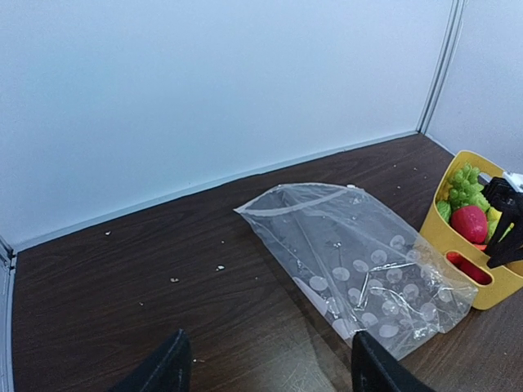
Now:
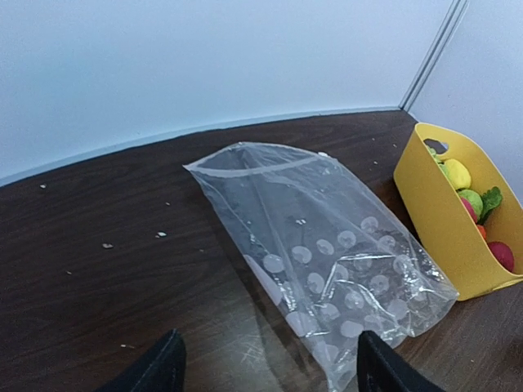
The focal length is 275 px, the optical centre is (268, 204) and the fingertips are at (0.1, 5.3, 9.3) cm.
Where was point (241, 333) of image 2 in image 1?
[296, 342]
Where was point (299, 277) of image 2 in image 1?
[341, 292]
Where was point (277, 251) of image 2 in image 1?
[320, 271]
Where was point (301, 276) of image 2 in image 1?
[342, 290]
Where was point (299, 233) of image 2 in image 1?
[337, 255]
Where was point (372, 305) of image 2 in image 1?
[405, 309]
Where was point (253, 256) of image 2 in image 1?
[301, 278]
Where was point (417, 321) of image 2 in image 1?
[445, 318]
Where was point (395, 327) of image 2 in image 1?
[426, 326]
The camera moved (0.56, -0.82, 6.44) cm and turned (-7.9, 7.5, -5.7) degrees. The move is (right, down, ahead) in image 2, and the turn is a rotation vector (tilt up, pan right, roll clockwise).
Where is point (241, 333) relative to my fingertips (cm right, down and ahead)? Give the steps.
Match in image 1: (296, 342)
Lens distortion: too large to triangulate
Depth by eye ≈ 26.6 cm
Right of the camera ≈ -2.8 cm
Down from the camera ≈ 13.5 cm
Offset = (right, down, depth) − fingertips = (-2.8, 13.5, 26.6) − (0.1, 5.3, 9.3) = (-2.9, 8.2, 17.3) cm
Is that point where the fingertips would close? no
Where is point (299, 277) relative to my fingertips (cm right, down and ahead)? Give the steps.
Match in image 1: (341, 292)
Lens distortion: too large to triangulate
Depth by eye ≈ 30.8 cm
Right of the camera ≈ 3.7 cm
Down from the camera ≈ 8.5 cm
Offset = (right, down, depth) − fingertips = (3.7, 8.5, 30.8) − (0.1, 5.3, 9.3) = (3.6, 3.2, 21.5) cm
Is that point where the fingertips would close? no
